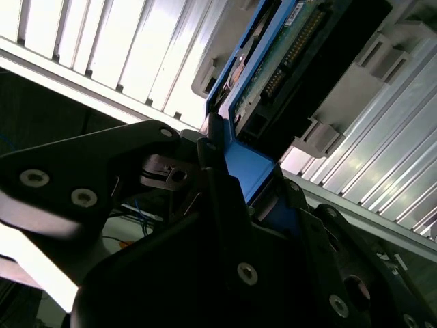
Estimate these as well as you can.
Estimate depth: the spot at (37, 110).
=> approx. 1.214 m
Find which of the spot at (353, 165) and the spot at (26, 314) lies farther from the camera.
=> the spot at (26, 314)
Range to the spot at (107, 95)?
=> approx. 0.346 m
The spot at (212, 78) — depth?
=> approx. 0.320 m
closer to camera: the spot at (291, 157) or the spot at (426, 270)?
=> the spot at (291, 157)
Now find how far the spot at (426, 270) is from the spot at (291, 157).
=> approx. 1.978 m
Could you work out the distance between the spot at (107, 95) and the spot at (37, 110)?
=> approx. 1.112 m
